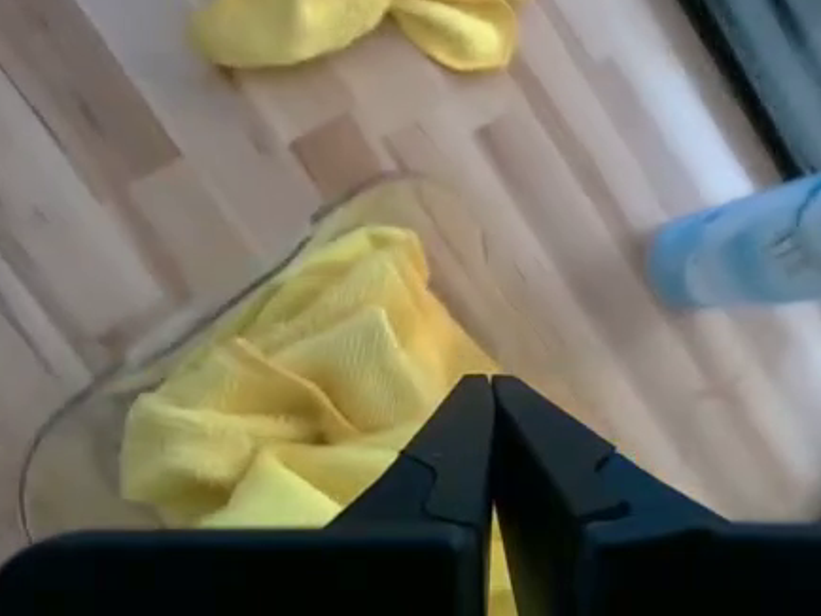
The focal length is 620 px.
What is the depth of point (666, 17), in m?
0.398
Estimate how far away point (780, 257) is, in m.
0.281
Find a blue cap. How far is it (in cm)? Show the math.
Pixel: (680, 261)
Edges: (672, 224), (674, 307)
Size in pixels = sqrt((674 - 672)^2 + (307 - 224)^2) = 83 px
Actual size: about 4.9 cm
Depth = focal length * actual size / size in pixels = 620 * 4.9 / 83 = 36.6 cm
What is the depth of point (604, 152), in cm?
37.0
